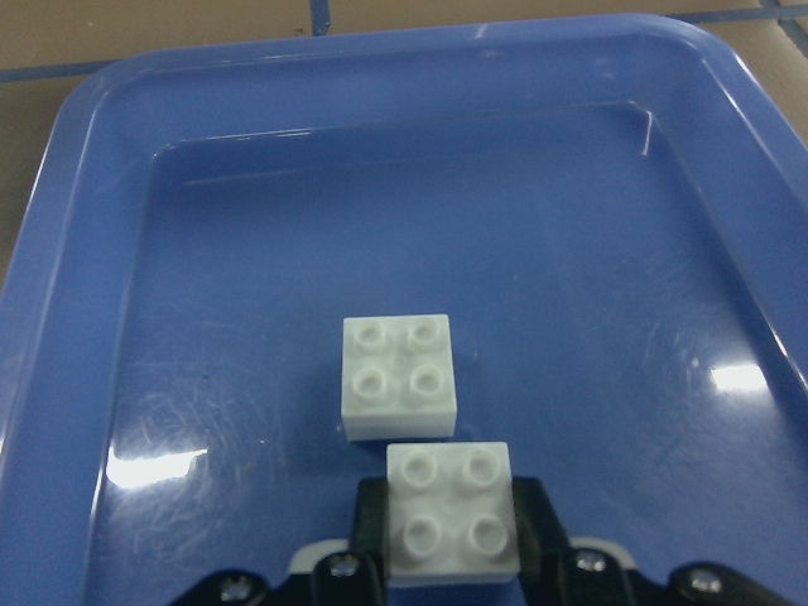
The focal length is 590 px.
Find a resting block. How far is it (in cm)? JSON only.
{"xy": [398, 374], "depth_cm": 16.9}
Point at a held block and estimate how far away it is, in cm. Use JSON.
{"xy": [453, 515], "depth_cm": 14.3}
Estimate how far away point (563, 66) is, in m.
0.252
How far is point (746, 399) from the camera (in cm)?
18.5
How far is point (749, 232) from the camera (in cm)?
21.0
